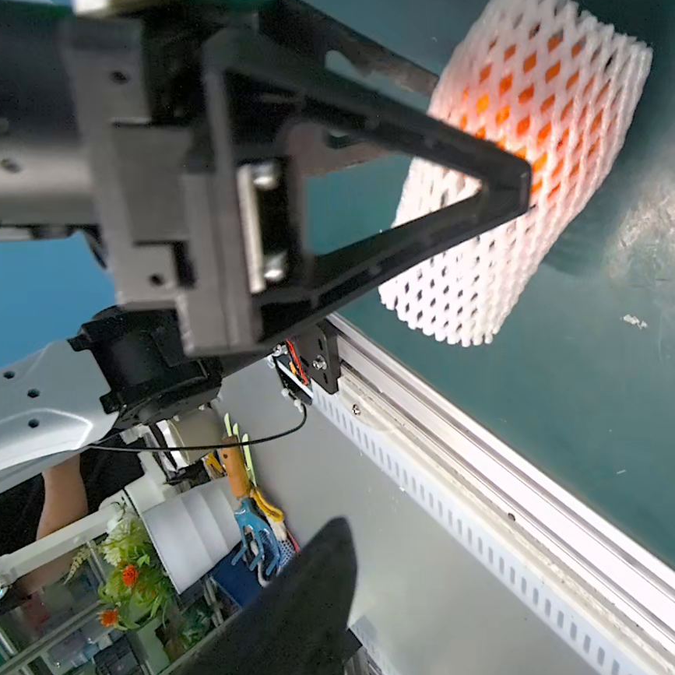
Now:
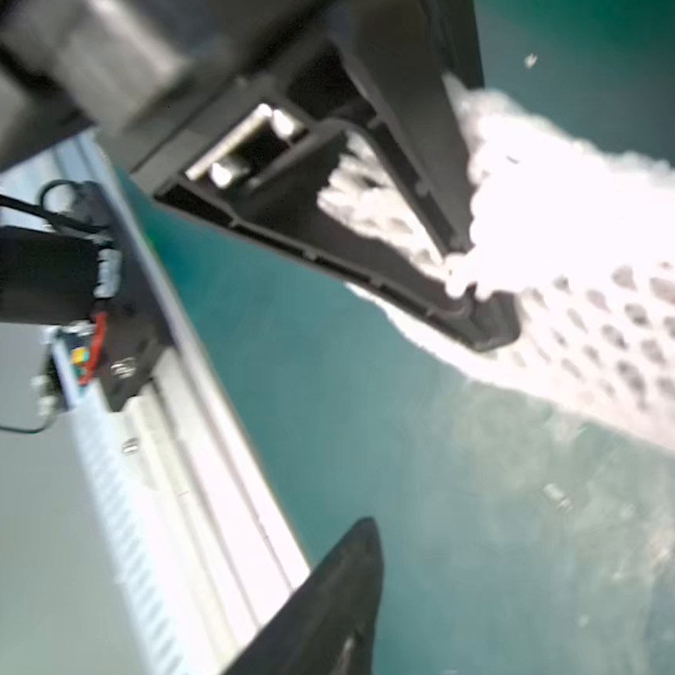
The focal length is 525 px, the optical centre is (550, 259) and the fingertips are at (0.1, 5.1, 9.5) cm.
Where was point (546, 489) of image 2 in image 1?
[624, 319]
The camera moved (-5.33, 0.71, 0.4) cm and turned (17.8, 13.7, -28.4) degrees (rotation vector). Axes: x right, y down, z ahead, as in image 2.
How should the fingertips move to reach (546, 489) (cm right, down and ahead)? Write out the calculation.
In image 1: (624, 319)
Lens distortion: small
With the camera's turn undone = (624, 319) rotated by (-17.8, -13.7, 28.4) degrees = (419, 490)
Parallax in x = 419 - 546 = -127 px
Pixels from centre = 419 - 550 = -131 px
Depth = (focal length * move right - pixels from centre * move ahead) / parallax = (525 * (-5.33) - (-131) * 0.4) / (-127) = (-2798.25 - (-52.4)) / (-127) = -2745.85 / (-127) = 21.6 cm
Right of the camera: about -0.2 cm
Down from the camera: about 8.9 cm
Offset = (right, down, depth) - fingertips = (-0.2, 8.9, 21.6) - (0.1, 5.1, 9.5) = (-0.3, 3.8, 12.1) cm
If I closed now, would that point be between the fingertips? no
